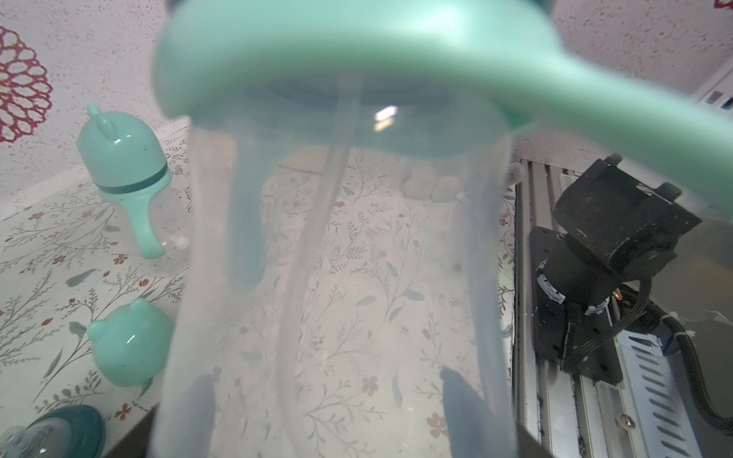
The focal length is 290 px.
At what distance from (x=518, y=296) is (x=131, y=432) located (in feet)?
1.272

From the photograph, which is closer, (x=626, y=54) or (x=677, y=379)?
(x=677, y=379)

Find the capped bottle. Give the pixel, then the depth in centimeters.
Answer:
(125, 164), 24.0 centimeters

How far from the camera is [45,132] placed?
41.3 centimetres

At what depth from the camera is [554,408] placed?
28.8 centimetres

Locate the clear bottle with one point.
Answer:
(343, 253)

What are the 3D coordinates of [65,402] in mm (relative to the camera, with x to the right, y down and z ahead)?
(-277, 151, 241)

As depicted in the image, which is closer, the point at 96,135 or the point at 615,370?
the point at 96,135

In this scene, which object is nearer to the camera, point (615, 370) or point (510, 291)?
point (615, 370)

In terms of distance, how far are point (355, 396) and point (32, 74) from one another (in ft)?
2.075

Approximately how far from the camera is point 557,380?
12.04 inches

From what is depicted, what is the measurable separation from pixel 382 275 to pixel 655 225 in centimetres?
24.4

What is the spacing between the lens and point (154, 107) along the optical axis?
567 millimetres

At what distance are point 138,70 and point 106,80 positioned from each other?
0.211 ft

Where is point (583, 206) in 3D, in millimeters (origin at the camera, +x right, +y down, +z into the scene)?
(208, -21, 305)

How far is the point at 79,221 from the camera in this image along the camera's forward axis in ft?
1.281

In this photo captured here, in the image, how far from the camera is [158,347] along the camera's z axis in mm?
252

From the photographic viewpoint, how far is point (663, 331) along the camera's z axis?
1.112ft

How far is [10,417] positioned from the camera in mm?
227
